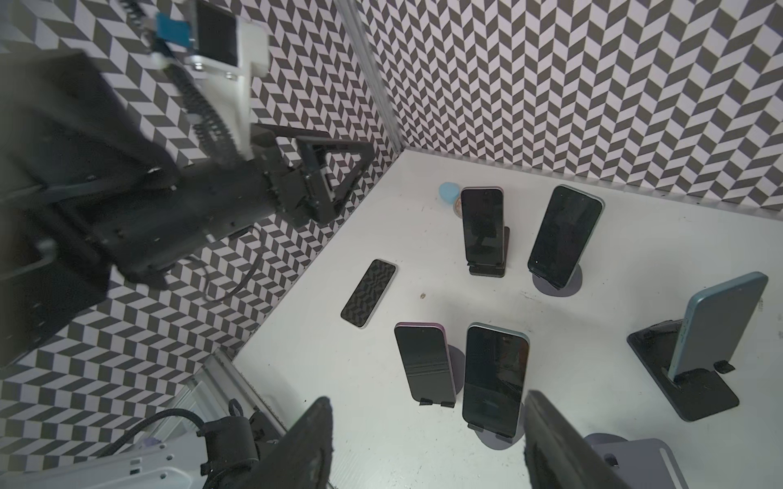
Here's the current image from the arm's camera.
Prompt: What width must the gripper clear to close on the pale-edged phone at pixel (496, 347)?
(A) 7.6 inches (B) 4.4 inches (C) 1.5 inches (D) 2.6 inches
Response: D

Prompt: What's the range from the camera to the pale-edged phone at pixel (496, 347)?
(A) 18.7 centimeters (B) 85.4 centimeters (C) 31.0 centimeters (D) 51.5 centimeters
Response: C

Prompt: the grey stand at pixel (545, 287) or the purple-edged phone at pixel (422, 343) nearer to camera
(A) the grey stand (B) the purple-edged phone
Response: B

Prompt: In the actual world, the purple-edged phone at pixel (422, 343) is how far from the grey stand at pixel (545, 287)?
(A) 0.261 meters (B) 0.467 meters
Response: A

